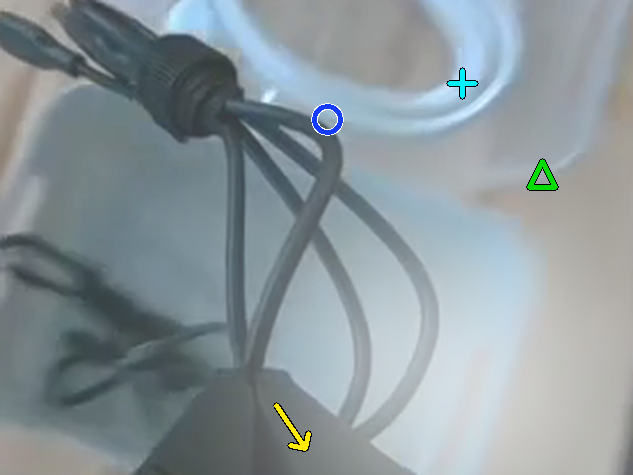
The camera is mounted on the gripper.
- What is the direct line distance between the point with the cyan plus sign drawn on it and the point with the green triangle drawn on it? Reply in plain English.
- That's roughly 8.0 cm.
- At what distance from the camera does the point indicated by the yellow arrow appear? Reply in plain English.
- 7.7 cm from the camera.
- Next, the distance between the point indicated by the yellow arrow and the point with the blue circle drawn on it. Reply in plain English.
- That's roughly 24.2 cm.
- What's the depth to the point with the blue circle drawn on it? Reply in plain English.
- I'd say 30.9 cm.
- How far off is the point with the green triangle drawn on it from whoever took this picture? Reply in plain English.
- Close to 38.7 cm.
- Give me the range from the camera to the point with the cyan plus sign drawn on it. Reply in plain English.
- Somewhere near 33.2 cm.
